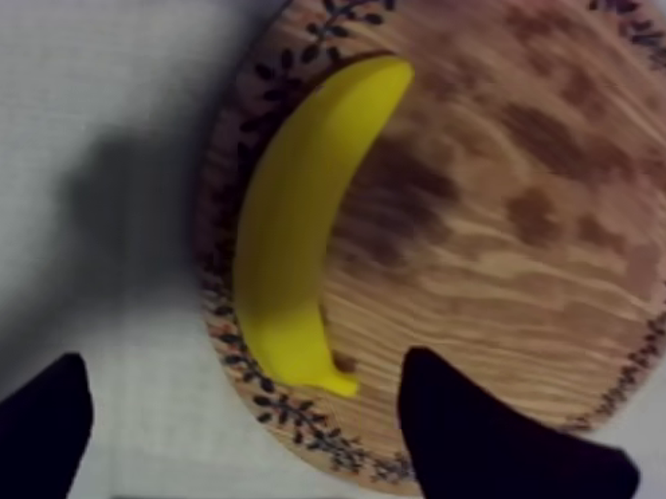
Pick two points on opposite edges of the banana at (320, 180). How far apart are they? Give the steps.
True size ~ 12.4 cm
Opposite edges: (284, 383), (340, 70)
Size in the image = sqrt((340 - 284)**2 + (383 - 70)**2) = 318 px
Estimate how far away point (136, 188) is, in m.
0.21
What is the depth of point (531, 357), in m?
0.25
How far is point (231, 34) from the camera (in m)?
0.19
